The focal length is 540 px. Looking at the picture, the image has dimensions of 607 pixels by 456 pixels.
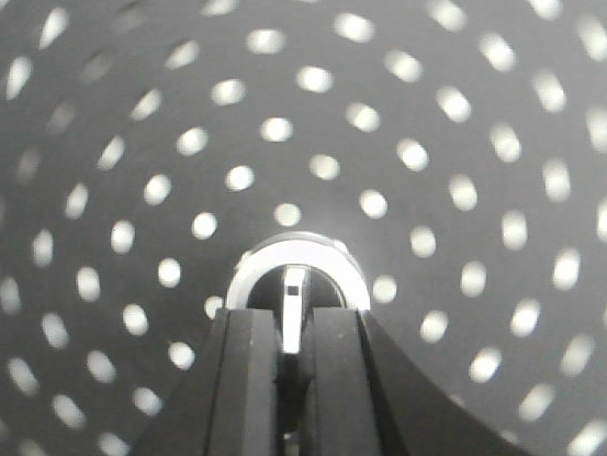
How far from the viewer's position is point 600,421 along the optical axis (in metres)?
0.154

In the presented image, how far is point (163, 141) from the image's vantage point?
14.7 cm

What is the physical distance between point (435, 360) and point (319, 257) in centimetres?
4.9

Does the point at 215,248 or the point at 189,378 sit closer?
the point at 189,378

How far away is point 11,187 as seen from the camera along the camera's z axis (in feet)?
0.488

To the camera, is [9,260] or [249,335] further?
[9,260]

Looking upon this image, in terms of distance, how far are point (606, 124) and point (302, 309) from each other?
91mm

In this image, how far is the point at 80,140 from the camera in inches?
5.78

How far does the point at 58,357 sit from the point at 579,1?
168mm

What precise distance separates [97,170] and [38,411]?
72mm

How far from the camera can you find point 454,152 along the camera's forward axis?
145 millimetres

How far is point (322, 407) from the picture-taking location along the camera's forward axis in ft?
0.283

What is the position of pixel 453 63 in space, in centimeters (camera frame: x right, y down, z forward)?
(3.9, -4.3, 14.1)

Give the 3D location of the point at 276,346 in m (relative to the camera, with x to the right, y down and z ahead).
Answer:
(-0.005, 0.021, 0.098)

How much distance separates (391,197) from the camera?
0.486 feet

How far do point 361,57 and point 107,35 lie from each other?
68 mm

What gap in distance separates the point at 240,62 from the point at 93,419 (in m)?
0.110

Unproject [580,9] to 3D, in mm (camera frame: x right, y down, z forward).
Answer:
(68, -54, 134)

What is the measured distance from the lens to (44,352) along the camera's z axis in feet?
0.514

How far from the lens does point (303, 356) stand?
0.323ft

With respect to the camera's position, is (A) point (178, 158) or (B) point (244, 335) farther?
(A) point (178, 158)
